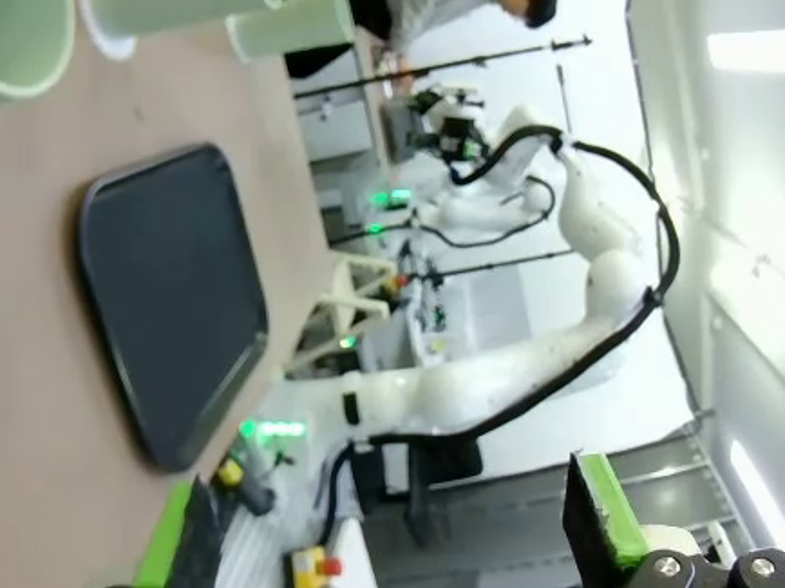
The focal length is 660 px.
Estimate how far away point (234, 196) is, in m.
0.789
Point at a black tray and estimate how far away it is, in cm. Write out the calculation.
Position in the image: (163, 243)
Edges: (141, 164), (212, 434)
Size in the image = sqrt((212 - 141)^2 + (434 - 164)^2) = 279 px
Actual size ≈ 26.7 cm
Distance = focal length * actual size / size in the image = 660 * 26.7 / 279 = 63.2 cm
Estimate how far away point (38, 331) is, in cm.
42.3
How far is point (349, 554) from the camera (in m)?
1.295
